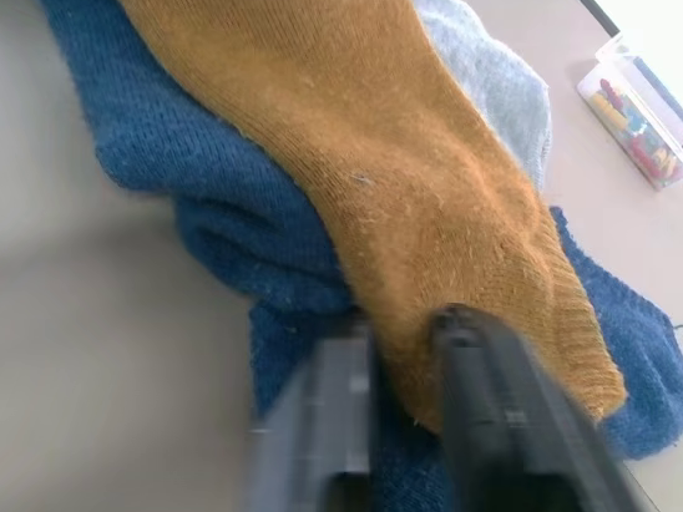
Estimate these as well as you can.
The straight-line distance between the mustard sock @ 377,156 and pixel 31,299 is 7.7 centimeters.
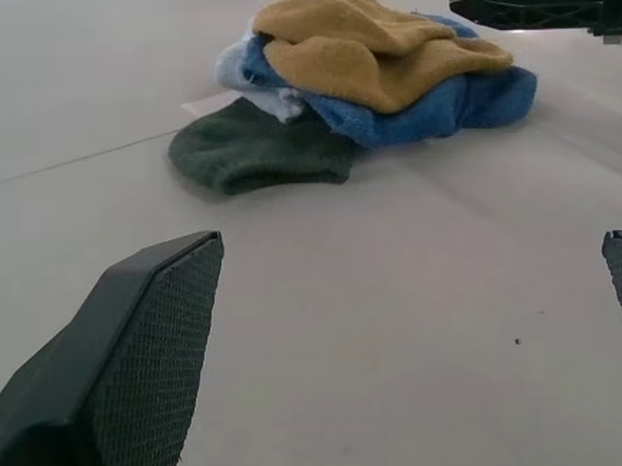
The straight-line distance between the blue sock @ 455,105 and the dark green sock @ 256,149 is 12.4 centimeters.
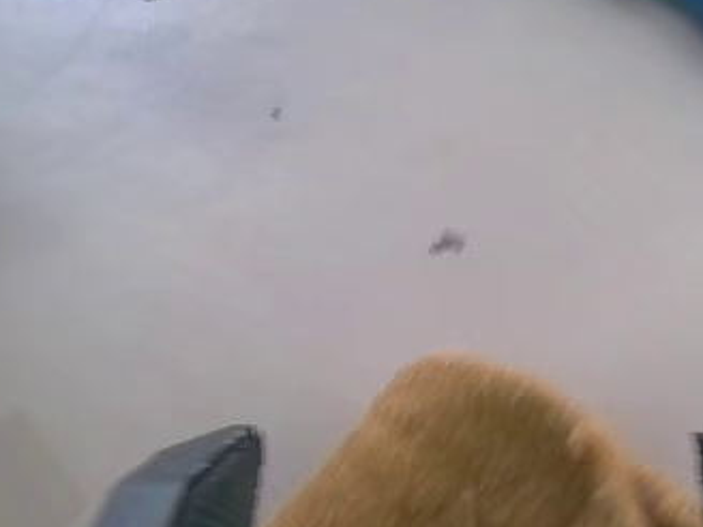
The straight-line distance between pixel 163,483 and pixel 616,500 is 8.1 centimeters.
